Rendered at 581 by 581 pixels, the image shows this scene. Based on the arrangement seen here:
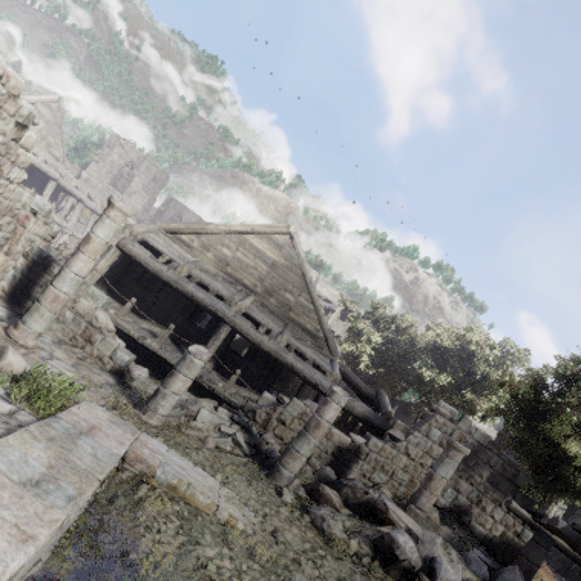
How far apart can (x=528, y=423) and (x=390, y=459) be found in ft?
16.8

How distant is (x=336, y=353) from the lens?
62.9ft

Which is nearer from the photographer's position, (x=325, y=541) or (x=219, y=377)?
(x=325, y=541)

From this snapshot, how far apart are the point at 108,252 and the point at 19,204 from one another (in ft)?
12.4

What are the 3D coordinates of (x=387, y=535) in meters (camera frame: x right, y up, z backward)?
(2.05, -5.24, -9.84)

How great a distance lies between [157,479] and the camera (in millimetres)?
8461

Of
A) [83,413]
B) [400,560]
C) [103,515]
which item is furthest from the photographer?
[400,560]

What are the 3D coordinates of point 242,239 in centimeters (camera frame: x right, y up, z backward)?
(-184, 183, -1945)

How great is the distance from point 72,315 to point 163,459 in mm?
6719

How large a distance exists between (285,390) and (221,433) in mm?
18271

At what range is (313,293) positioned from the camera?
1927cm

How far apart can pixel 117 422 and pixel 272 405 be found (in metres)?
6.06

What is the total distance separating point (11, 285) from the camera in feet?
45.6

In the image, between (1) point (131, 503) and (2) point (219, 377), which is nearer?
(1) point (131, 503)

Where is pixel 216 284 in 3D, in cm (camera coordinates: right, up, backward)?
(-260, 10, -1758)

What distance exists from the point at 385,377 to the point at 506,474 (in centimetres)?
1589

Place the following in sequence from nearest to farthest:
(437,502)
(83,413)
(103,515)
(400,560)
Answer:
(103,515)
(83,413)
(400,560)
(437,502)

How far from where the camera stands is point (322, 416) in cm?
1173

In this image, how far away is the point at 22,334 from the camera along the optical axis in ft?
36.9

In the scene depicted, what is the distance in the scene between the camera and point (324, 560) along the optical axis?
29.1 feet

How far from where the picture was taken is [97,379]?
12.5 metres

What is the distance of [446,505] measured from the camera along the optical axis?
1472 centimetres

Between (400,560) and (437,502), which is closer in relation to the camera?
(400,560)
